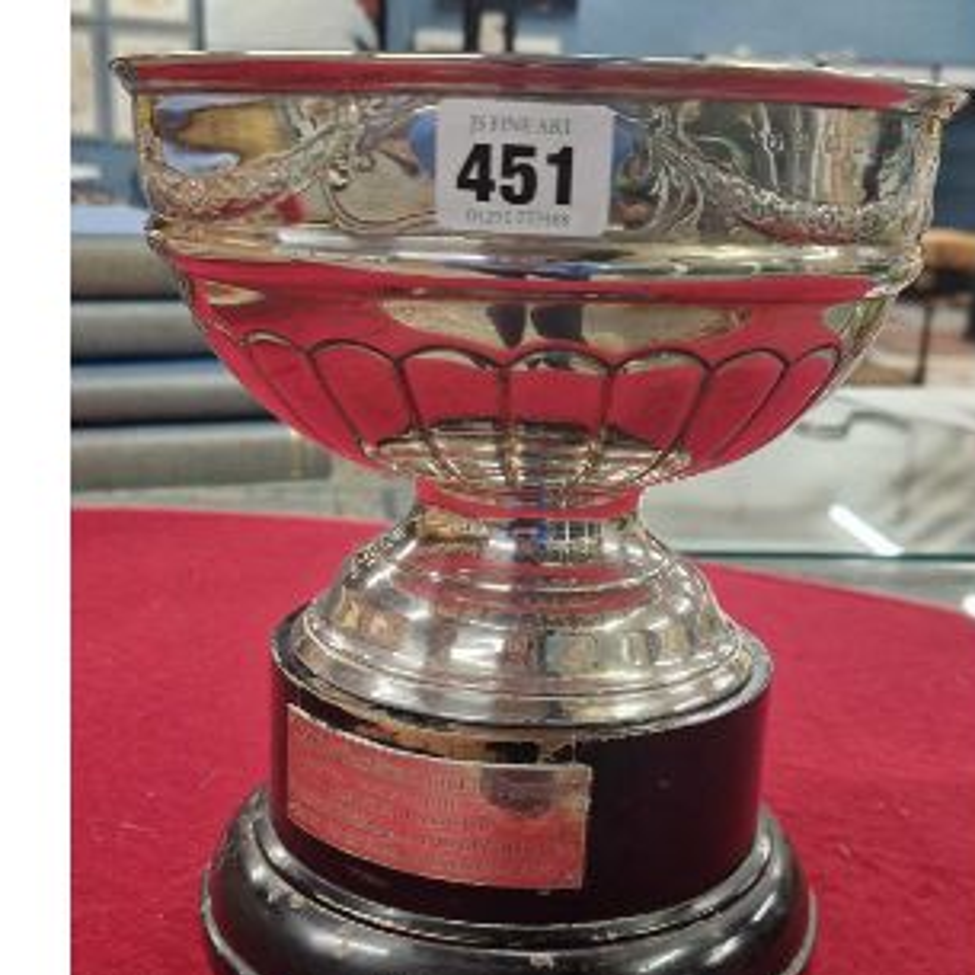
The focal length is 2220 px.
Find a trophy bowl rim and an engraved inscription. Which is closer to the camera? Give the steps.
Trophy bowl rim: pixel (529, 78), depth ≈ 43.3 cm
Engraved inscription: pixel (439, 810), depth ≈ 50.7 cm
Comparison: 43.3 < 50.7
Closer to the camera: trophy bowl rim
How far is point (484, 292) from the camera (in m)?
0.453
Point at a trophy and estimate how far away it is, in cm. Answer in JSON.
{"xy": [519, 564], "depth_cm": 52.2}
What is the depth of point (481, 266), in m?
0.449
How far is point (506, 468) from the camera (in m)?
0.502
